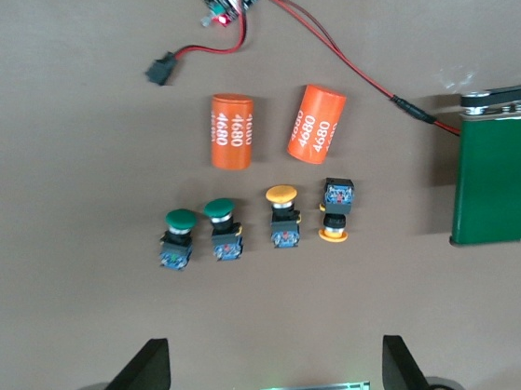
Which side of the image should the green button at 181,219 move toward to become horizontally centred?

Right.

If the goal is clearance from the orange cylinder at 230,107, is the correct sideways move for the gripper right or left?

Right.

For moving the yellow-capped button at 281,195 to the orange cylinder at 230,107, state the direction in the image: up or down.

Up.

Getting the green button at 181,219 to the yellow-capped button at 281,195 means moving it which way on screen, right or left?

Right.

